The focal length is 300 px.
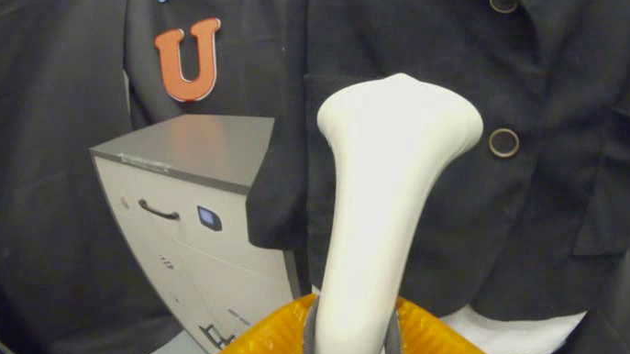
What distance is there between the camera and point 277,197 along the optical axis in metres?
0.29

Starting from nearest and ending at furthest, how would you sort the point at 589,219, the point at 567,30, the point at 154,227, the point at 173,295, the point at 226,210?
the point at 567,30, the point at 589,219, the point at 226,210, the point at 154,227, the point at 173,295

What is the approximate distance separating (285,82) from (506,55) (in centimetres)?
18.7

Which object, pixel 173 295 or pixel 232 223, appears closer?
pixel 232 223

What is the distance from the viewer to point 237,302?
0.48 m

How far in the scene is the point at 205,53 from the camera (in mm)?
788

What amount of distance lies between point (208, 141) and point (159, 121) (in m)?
0.63

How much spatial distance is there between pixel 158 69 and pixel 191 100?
217mm

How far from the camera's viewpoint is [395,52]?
7.84 inches

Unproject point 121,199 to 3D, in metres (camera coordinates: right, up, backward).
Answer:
(-0.408, -0.051, -0.516)

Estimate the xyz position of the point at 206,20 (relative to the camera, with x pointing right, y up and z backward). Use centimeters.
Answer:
(-35.1, 54.1, -73.6)

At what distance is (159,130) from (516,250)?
0.67m

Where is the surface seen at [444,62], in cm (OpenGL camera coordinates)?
(9.2, 9.7, -18.6)

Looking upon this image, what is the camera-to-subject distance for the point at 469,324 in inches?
8.87

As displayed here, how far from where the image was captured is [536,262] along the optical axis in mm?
187

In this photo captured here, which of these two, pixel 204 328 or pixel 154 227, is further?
pixel 204 328

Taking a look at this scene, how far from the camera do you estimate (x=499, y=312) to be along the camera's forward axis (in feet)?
0.68

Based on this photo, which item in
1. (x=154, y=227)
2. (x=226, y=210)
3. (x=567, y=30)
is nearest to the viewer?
(x=567, y=30)

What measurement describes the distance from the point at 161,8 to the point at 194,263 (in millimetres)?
954

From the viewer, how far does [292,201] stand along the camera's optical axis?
28.2cm

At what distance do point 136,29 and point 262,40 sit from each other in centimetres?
56.7

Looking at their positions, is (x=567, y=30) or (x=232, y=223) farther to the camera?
(x=232, y=223)

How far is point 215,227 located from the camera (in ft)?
1.25
